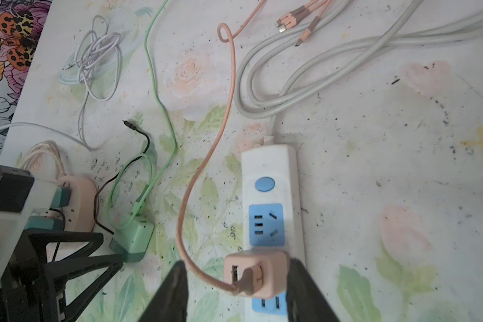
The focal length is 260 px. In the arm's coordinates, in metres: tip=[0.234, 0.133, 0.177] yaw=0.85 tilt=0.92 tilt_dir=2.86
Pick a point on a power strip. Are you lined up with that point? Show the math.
Power strip: pixel (273, 228)
Going straight down, the gripper lands at: (325, 242)
Error right in the image ≈ -0.038 m
Error up in the image ≈ 0.010 m
Image right, in the arm's axes = (cos(yaw), sin(yaw)) = (cos(0.85), sin(0.85)) = (0.660, 0.751)
Image up, in the arm's axes = (-sin(yaw), cos(yaw)) = (-0.751, 0.660)
Move = error right × image right + error up × image up = -0.038 × (0.660, 0.751) + 0.010 × (-0.751, 0.660) = (-0.033, -0.022) m
Goal = tip + move = (0.234, 0.133) + (-0.033, -0.022) = (0.201, 0.111) m
Distance to move = √((-0.033)² + (-0.022)²) = 0.040 m
Lined up (within 0.02 m)? 0.040 ≥ 0.02, so no
